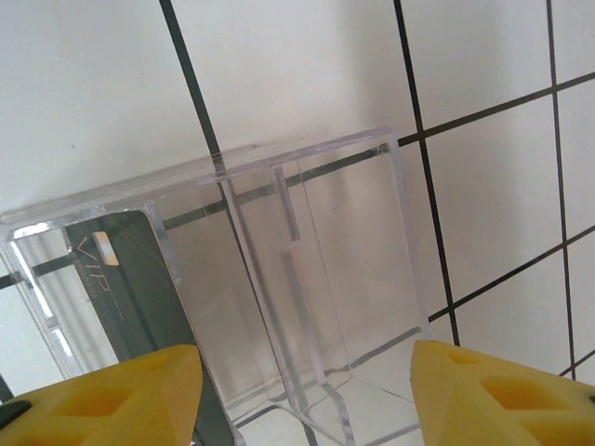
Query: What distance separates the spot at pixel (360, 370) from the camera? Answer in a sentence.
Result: From the viewpoint of this photo, the spot at pixel (360, 370) is 19.1 cm away.
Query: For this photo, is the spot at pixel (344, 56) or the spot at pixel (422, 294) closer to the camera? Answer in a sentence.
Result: When the spot at pixel (344, 56) and the spot at pixel (422, 294) are compared by distance to the camera, the closer is the spot at pixel (344, 56).
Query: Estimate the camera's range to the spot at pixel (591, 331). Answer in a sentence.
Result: The scene depth at the spot at pixel (591, 331) is 27.0 cm.
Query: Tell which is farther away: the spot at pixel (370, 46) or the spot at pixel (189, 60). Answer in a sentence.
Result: Between the spot at pixel (370, 46) and the spot at pixel (189, 60), the object deeper in the scene is the spot at pixel (370, 46).
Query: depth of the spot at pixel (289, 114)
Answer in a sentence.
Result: From the lens, the spot at pixel (289, 114) is about 15.4 cm away.
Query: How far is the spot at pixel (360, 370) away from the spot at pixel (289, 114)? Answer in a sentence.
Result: The 3D distance between the spot at pixel (360, 370) and the spot at pixel (289, 114) comes to 13.3 cm.
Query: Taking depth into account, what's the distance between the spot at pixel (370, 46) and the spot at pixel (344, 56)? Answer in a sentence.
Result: A straight line from the spot at pixel (370, 46) to the spot at pixel (344, 56) would be 1.4 cm long.
